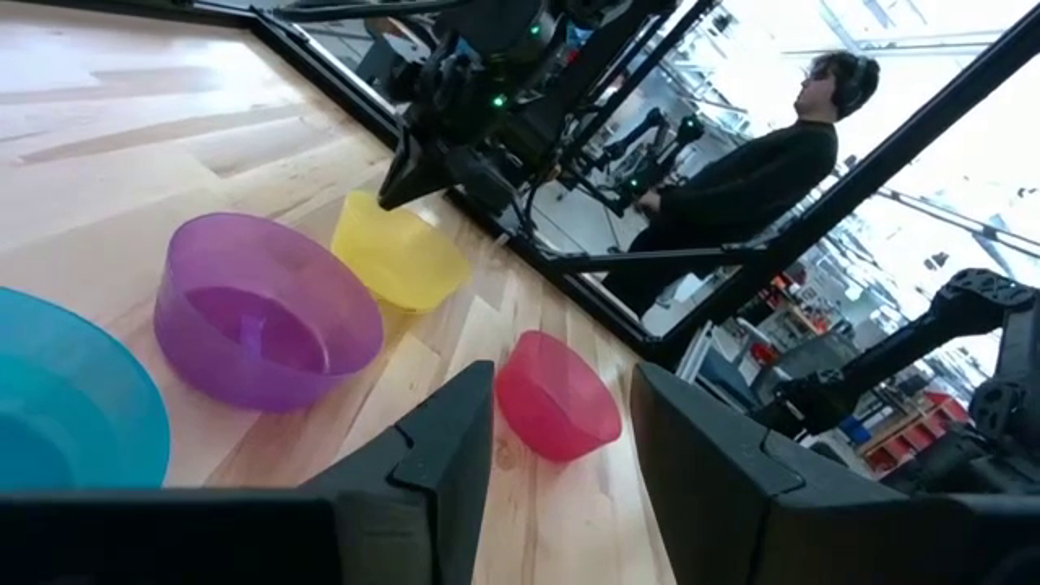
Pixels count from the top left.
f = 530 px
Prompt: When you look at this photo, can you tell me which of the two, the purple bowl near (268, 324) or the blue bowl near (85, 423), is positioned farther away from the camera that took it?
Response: purple bowl

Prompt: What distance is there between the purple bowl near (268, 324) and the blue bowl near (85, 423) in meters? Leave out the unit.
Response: 0.126

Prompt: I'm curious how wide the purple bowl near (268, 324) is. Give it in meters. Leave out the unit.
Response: 0.113

